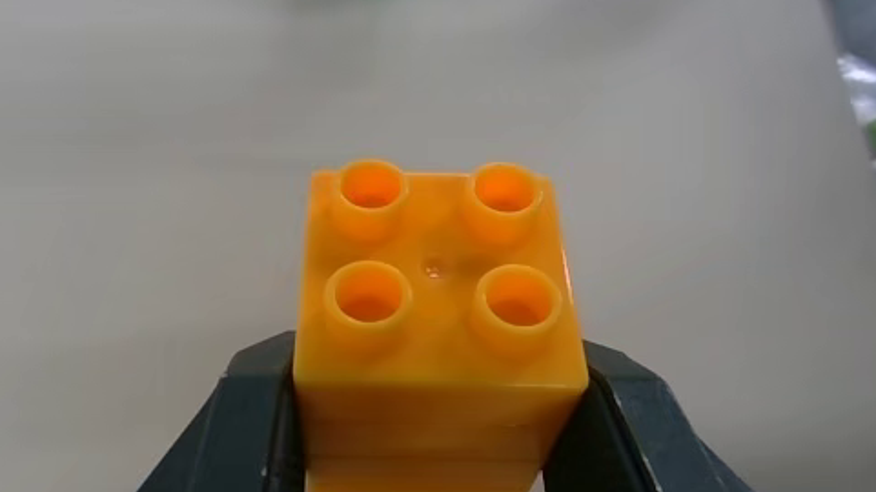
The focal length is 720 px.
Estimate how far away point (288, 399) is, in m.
0.080
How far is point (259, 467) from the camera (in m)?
0.067
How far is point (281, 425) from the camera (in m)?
0.075
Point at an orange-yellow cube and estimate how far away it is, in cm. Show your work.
Pixel: (439, 376)
Endpoints: (298, 331), (580, 339)
Size in the image = √((580 − 298)² + (339 − 331)²) = 282 px
Real size ≈ 3.2 cm
Distance from the camera = focal length × real size ÷ size in the image = 720 × 3.2 ÷ 282 = 8.2 cm
